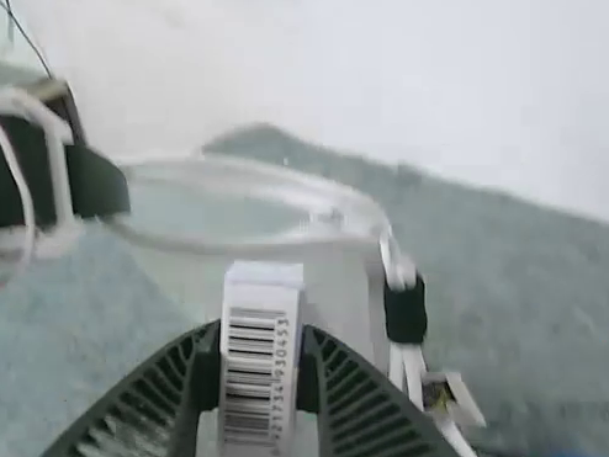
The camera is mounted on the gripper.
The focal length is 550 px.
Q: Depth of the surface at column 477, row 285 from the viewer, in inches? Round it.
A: 16 inches
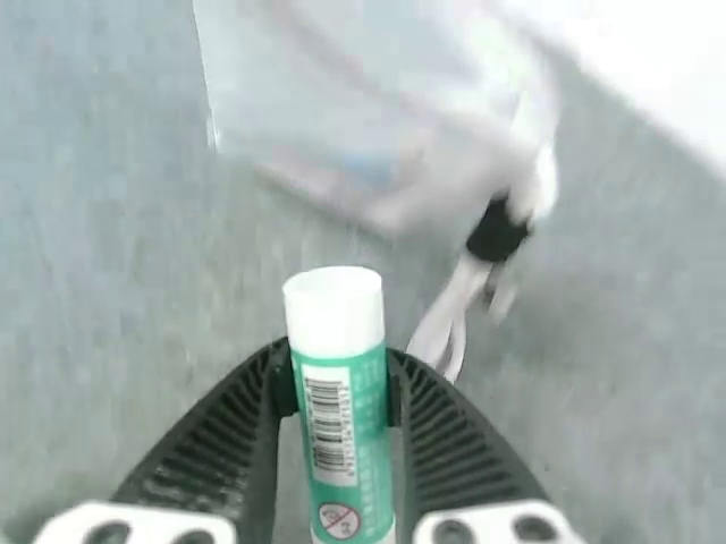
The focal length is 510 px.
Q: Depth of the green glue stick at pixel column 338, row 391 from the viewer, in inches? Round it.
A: 5 inches
